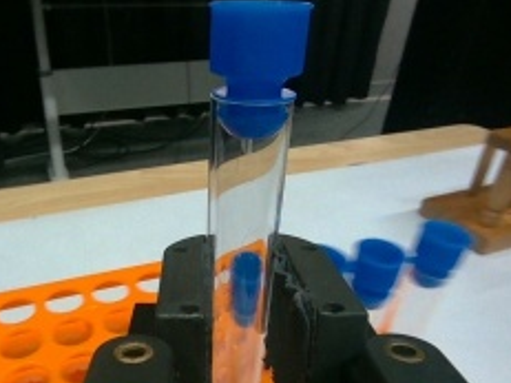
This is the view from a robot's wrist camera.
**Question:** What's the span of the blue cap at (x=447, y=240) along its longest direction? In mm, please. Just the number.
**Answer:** 22

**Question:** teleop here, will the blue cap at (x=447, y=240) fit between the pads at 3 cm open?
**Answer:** Yes

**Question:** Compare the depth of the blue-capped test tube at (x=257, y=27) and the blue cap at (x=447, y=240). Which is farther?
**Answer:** blue cap

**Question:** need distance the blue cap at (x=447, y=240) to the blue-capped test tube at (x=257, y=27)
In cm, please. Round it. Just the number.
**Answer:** 12

